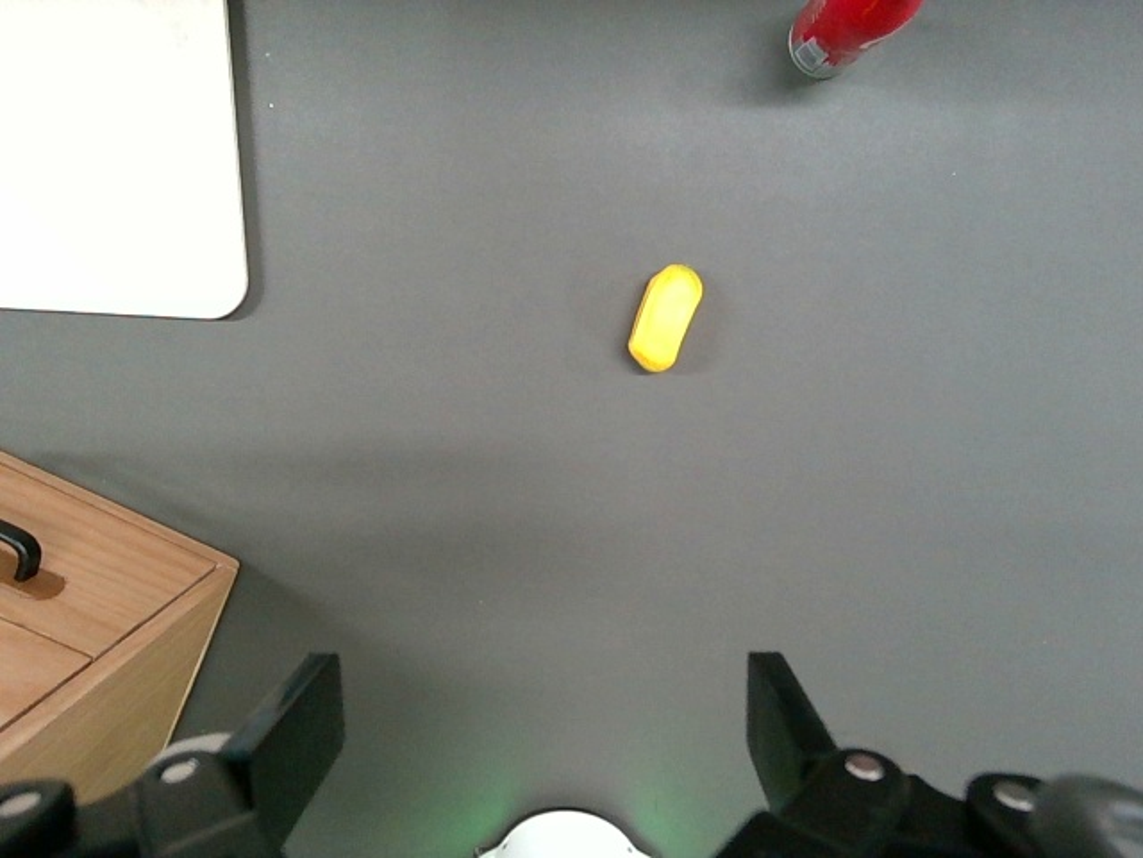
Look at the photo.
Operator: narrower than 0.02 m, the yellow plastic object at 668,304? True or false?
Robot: false
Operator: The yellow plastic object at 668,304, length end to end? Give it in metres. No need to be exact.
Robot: 0.08 m end to end.
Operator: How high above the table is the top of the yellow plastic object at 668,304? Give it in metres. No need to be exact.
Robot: It reaches 0.04 m.
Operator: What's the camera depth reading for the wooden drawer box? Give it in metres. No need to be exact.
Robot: Maybe 0.48 m.
